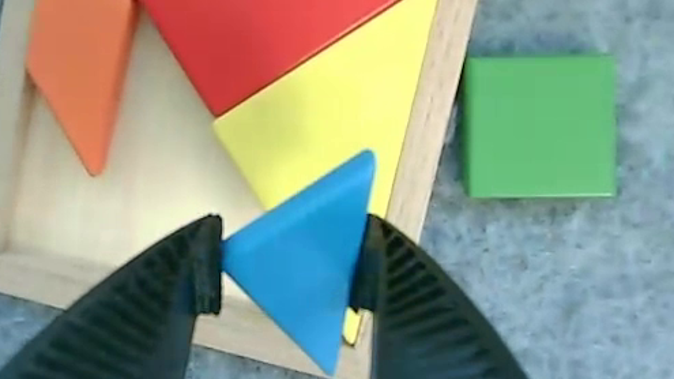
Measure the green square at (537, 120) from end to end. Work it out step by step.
Actual span ≈ 3.5 cm
Endpoints: (537, 56), (539, 196)
Span in pixels = √((539 - 537)² + (196 - 56)²) = 140 px
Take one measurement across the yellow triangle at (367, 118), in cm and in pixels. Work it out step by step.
Actual span ≈ 3.5 cm
Endpoints: (323, 50), (397, 165)
Span in pixels = √((397 - 323)² + (165 - 50)²) = 137 px
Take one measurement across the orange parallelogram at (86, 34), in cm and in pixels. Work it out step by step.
Actual span ≈ 2.7 cm
Endpoints: (31, 22), (131, 44)
Span in pixels = √((131 - 31)² + (44 - 22)²) = 102 px
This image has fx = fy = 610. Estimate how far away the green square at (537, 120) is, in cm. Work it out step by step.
Depth = focal length × actual span / span in pixels = 610 × 3.5 / 140 = 15.2 cm
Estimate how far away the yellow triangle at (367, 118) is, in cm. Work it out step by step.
Depth = focal length × actual span / span in pixels = 610 × 3.5 / 137 = 15.6 cm
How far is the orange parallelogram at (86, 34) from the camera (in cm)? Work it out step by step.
Depth = focal length × actual span / span in pixels = 610 × 2.7 / 102 = 16.1 cm
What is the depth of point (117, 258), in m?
0.174
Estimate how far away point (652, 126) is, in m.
0.160
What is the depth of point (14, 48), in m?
0.167
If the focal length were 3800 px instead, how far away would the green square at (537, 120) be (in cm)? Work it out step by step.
Depth = focal length × actual span / span in pixels = 3800 × 3.5 / 140 = 95.0 cm
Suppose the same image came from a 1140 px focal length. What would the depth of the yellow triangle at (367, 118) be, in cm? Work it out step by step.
Depth = focal length × actual span / span in pixels = 1140 × 3.5 / 137 = 29.1 cm
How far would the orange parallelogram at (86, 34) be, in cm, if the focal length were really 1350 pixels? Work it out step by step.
Depth = focal length × actual span / span in pixels = 1350 × 2.7 / 102 = 35.7 cm
